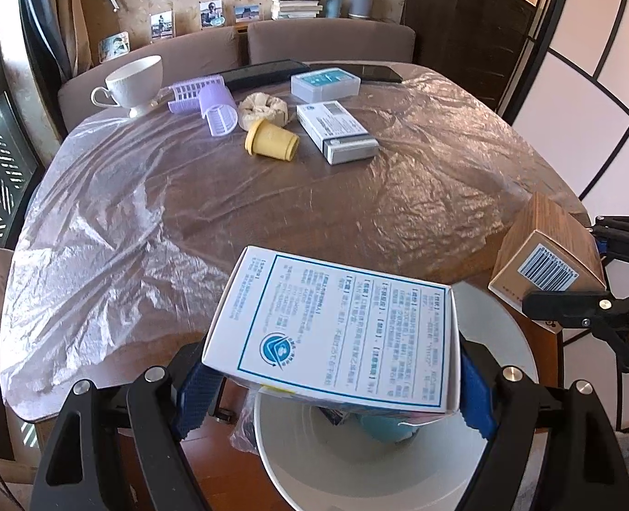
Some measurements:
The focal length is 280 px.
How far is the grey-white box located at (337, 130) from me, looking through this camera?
The depth is 254 mm.
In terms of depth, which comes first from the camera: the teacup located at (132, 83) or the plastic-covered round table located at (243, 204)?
The plastic-covered round table is the nearer one.
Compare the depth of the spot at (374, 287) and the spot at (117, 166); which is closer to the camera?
The spot at (374, 287) is closest.
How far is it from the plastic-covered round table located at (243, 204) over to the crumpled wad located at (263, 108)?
roughly 122 mm
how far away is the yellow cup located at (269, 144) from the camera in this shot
It's about 232 mm away.
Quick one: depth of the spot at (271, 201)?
Close to 220 mm.
